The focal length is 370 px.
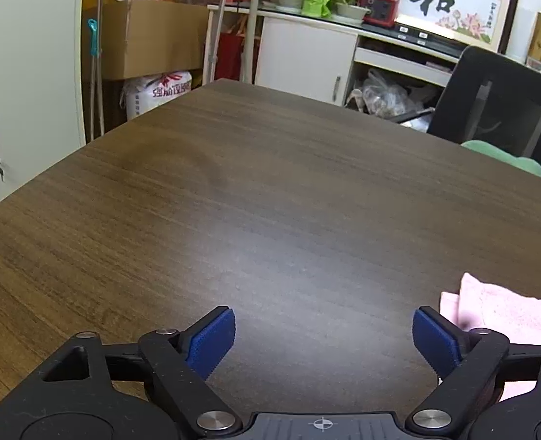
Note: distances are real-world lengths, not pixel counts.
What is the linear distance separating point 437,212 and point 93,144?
38.3cm

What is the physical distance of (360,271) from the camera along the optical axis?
0.264 metres

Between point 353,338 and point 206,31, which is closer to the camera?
point 353,338

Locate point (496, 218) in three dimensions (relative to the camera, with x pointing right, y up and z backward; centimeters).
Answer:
(25.1, 0.3, -35.4)

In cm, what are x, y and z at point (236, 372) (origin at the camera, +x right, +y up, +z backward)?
(-2.1, -8.3, -18.8)

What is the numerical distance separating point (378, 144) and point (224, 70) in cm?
143.4

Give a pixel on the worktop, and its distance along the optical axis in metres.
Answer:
[268, 198], 0.328 metres

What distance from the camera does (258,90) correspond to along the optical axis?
1.906ft

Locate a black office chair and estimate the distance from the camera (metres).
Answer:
(507, 109), 0.924 metres

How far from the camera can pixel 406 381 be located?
0.189 metres

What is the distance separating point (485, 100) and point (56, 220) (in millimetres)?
1167

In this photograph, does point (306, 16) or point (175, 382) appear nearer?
point (175, 382)

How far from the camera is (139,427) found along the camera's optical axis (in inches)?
2.20

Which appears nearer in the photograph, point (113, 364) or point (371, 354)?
point (113, 364)

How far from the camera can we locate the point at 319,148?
0.427 metres

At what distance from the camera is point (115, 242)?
0.259m

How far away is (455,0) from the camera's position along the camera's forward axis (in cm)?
150.8

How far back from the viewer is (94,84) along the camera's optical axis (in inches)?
46.04

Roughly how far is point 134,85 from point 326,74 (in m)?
0.849
